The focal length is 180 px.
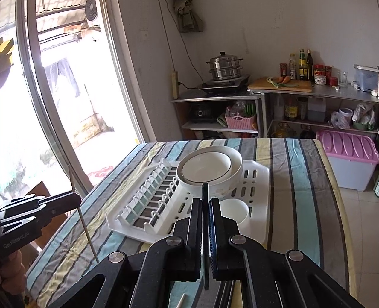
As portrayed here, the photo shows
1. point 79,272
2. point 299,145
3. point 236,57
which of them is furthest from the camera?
point 236,57

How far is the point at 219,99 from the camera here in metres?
1.27

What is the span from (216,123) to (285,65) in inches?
30.50

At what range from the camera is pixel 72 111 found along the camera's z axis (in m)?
2.70

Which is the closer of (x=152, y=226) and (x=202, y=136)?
(x=152, y=226)

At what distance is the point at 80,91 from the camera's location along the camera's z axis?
2322 millimetres

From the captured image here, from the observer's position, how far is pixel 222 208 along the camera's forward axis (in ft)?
1.05

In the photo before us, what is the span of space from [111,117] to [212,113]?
2155 millimetres

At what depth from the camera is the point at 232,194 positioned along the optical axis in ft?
1.37

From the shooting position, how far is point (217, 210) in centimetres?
10.2

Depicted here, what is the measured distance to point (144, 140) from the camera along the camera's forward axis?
1457 mm

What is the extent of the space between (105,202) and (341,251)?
24.29 inches

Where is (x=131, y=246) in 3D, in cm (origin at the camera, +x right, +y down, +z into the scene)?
(-13.3, 20.4, 35.8)

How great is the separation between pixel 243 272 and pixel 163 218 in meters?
0.36

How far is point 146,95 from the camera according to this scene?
1.29 m

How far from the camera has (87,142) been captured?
11.254 ft

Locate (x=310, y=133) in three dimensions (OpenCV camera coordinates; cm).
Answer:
(102.7, -18.1, 132.5)

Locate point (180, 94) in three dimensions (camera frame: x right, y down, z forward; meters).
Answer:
(-0.080, -0.513, 1.544)

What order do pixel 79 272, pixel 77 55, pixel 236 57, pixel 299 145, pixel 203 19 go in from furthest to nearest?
1. pixel 77 55
2. pixel 203 19
3. pixel 236 57
4. pixel 299 145
5. pixel 79 272

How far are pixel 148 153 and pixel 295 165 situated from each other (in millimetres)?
539

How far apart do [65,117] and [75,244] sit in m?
2.91
